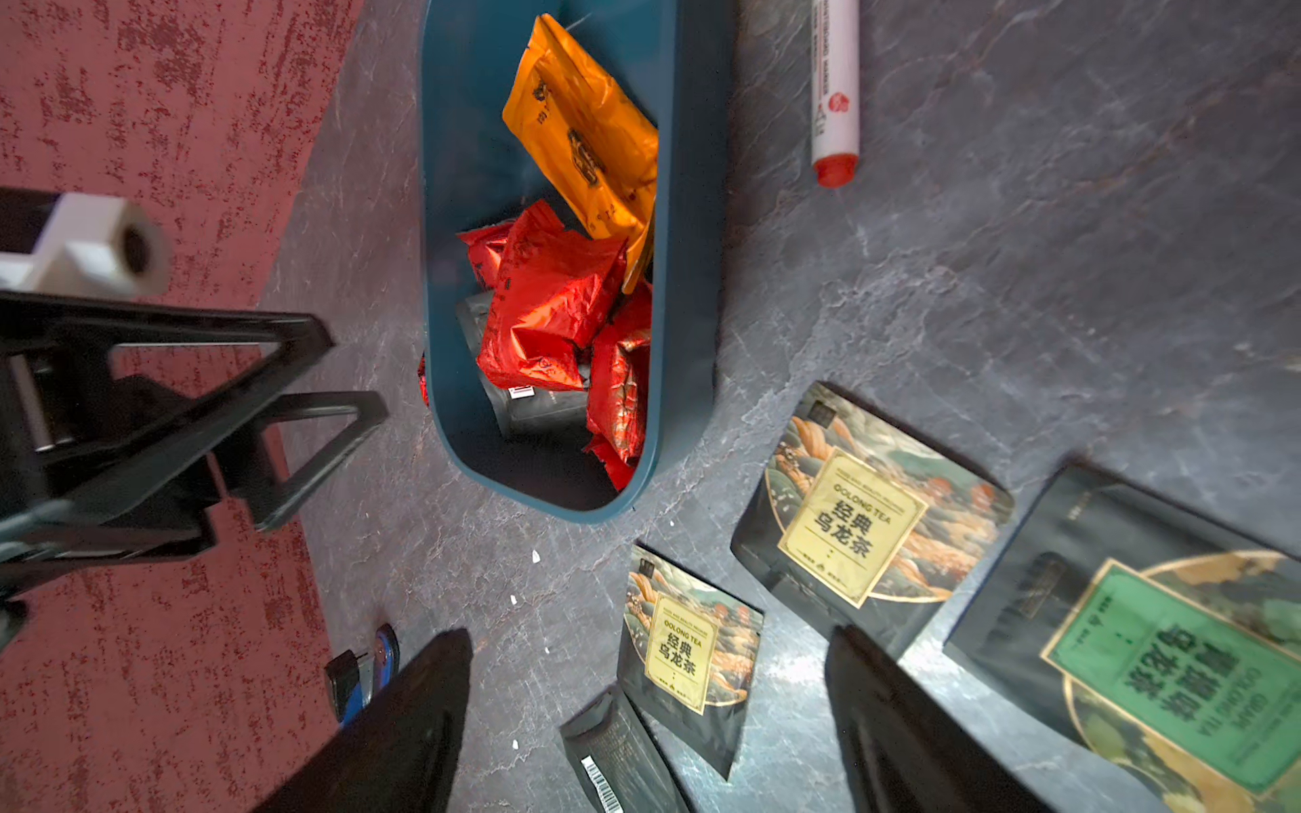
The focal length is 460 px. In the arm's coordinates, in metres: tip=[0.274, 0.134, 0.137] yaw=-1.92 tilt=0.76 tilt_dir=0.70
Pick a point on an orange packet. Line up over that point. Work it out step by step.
Orange packet: at (571, 116)
Spot straight below the gripper: (832, 502)
Gap right in the picture ~ -0.124 m
Gap up in the picture ~ 0.163 m
Picture right, in the arm's axes = (cos(yaw), sin(yaw)) = (cos(-1.92), sin(-1.92)) = (-0.342, -0.940)
Picture up, in the arm's axes = (-sin(yaw), cos(yaw)) = (0.940, -0.342)
Move = gap right * picture right + gap up * picture up = -0.124 * (-0.342, -0.940) + 0.163 * (0.940, -0.342) = (0.196, 0.061) m
Goal = tip + move = (0.274, 0.134) + (0.196, 0.061) = (0.470, 0.195) m
Length of the move = sqrt(0.196**2 + 0.061**2) = 0.205 m
Already lined up (within 0.02 m)? 0.205 >= 0.02, so no
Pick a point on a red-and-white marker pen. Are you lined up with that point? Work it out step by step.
Red-and-white marker pen: at (842, 82)
Spot straight below the gripper: (832, 502)
Gap right in the picture ~ 0.000 m
Gap up in the picture ~ 0.147 m
Picture right, in the arm's axes = (cos(yaw), sin(yaw)) = (cos(-1.92), sin(-1.92)) = (-0.342, -0.940)
Picture up, in the arm's axes = (-sin(yaw), cos(yaw)) = (0.940, -0.342)
Move = gap right * picture right + gap up * picture up = 0.000 * (-0.342, -0.940) + 0.147 * (0.940, -0.342) = (0.138, -0.050) m
Goal = tip + move = (0.274, 0.134) + (0.138, -0.050) = (0.412, 0.084) m
Length of the move = sqrt(0.138**2 + (-0.050)**2) = 0.147 m
Lined up (within 0.02 m)? 0.147 >= 0.02, so no
